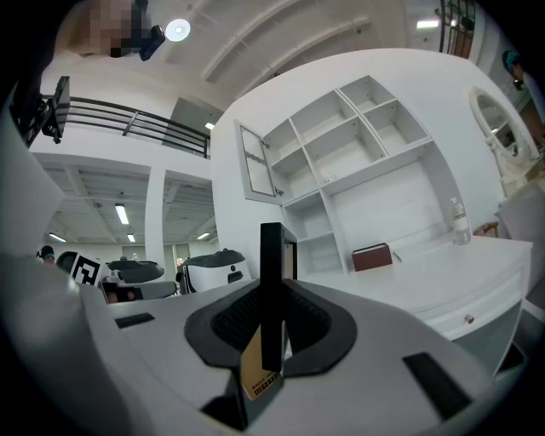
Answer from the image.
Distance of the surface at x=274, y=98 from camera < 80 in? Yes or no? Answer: yes
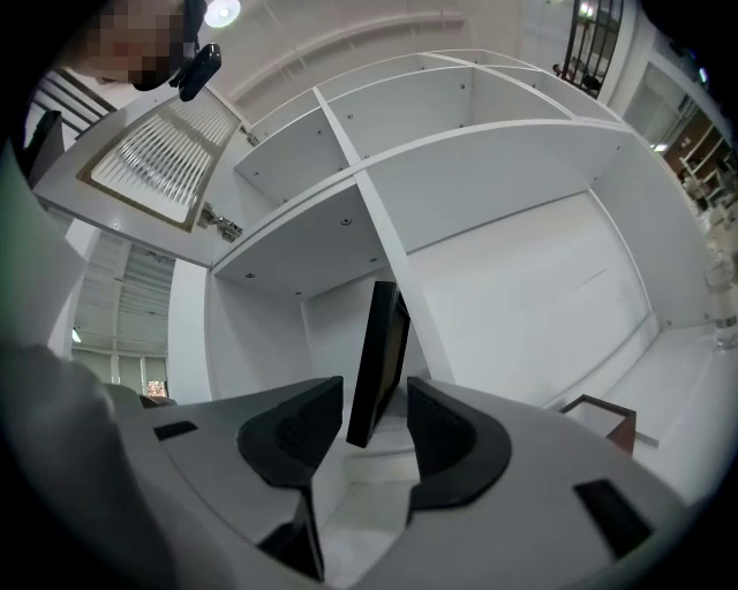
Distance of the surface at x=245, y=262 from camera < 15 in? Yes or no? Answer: yes
